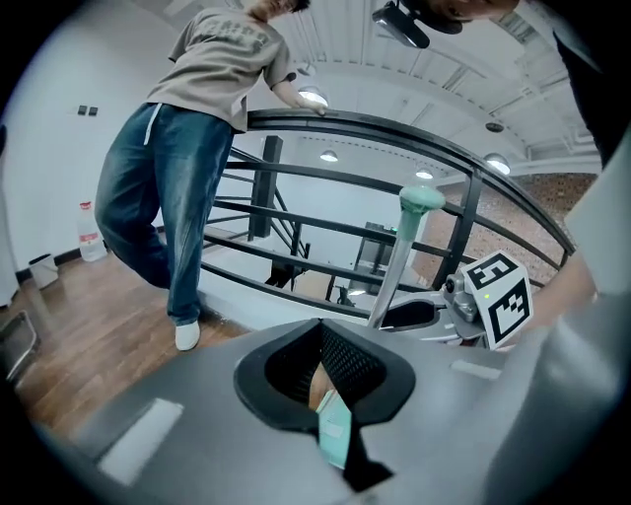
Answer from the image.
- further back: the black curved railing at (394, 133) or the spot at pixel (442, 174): The spot at pixel (442, 174)
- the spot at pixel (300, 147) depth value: 4.10 m
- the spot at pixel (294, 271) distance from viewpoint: 3.30 m
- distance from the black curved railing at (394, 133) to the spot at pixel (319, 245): 4.67 m
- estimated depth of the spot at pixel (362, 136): 0.41 m
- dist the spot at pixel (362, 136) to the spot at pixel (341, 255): 4.87 m
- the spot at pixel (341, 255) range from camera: 5.19 m
